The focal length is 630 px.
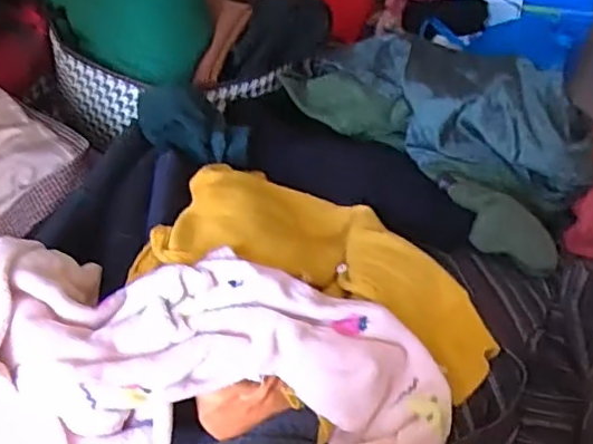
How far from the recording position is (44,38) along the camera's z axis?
922 millimetres

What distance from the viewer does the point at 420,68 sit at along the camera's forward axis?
83.6 cm

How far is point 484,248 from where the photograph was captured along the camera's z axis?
2.449ft

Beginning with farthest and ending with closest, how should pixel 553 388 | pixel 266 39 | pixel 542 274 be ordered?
pixel 266 39 → pixel 542 274 → pixel 553 388

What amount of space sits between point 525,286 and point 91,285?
18.81 inches

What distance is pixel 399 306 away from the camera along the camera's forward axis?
0.633 metres

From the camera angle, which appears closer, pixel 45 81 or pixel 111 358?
pixel 111 358

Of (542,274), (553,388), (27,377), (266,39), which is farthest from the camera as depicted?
(266,39)

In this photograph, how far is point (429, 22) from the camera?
6.155 feet

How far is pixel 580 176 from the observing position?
0.773 metres

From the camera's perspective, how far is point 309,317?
594mm

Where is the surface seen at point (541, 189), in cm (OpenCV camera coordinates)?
(29.7, -3.9, 79.5)

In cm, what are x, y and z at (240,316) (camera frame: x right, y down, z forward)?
(-5.3, 8.9, 58.8)

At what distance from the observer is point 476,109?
79.3 cm

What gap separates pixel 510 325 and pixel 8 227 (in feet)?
1.994

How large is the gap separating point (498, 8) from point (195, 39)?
1345 mm

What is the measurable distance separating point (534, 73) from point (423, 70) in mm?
132

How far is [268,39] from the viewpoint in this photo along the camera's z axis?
906 millimetres

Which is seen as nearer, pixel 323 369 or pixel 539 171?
pixel 323 369

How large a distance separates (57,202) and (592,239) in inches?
26.07

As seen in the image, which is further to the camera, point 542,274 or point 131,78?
point 131,78

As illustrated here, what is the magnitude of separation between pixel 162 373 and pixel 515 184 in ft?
1.634

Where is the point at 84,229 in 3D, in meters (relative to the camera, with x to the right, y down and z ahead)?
(-0.250, 0.008, 0.724)
